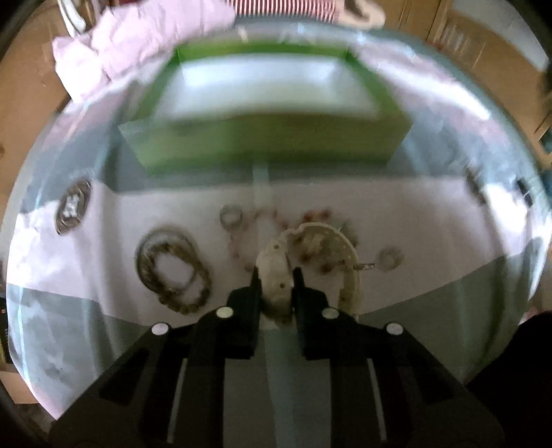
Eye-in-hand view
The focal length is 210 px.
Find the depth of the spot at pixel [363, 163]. I'd estimate 21.8 cm.
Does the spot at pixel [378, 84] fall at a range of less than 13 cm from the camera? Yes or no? no
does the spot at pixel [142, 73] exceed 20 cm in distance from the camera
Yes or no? yes
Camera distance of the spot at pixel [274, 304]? 9.5 cm, roughly.
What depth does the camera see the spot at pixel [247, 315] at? I'd estimate 7.9 cm.
